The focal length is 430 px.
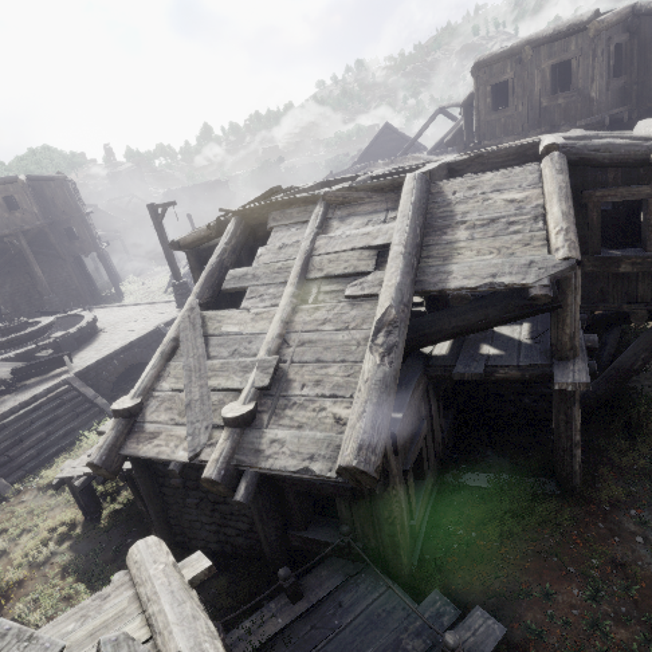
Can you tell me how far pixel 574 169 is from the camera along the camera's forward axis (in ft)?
25.1

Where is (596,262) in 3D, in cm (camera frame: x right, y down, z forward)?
(512, -119, 799)

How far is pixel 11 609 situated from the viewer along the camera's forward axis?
318 inches

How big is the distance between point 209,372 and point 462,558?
5.36 meters

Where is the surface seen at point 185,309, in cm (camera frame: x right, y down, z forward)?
(-291, -33, 915)

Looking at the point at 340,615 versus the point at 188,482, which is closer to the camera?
the point at 340,615

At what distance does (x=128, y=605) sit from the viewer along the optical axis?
3956 millimetres

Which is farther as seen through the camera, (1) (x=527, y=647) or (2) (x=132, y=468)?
(2) (x=132, y=468)

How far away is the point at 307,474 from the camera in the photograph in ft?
18.4

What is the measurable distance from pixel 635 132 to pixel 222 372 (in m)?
11.2

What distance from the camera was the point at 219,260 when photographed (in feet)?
32.7

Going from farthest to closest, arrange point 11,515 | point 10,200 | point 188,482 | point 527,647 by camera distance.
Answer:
point 10,200
point 11,515
point 188,482
point 527,647

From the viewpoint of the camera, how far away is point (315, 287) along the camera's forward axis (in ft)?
26.4

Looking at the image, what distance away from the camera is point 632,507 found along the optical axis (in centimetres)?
693

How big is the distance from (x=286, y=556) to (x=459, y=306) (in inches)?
208

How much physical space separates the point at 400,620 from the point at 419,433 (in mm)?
2781

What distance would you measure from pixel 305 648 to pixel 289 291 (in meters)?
5.67

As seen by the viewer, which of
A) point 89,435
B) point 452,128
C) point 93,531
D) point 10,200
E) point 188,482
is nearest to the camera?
point 188,482

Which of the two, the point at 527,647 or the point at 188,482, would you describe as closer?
the point at 527,647

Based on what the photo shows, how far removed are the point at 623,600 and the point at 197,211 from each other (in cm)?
7951

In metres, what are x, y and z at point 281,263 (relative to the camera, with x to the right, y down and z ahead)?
(-0.90, -1.25, 8.89)

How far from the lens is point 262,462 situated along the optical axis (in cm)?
598

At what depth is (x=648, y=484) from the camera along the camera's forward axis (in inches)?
290
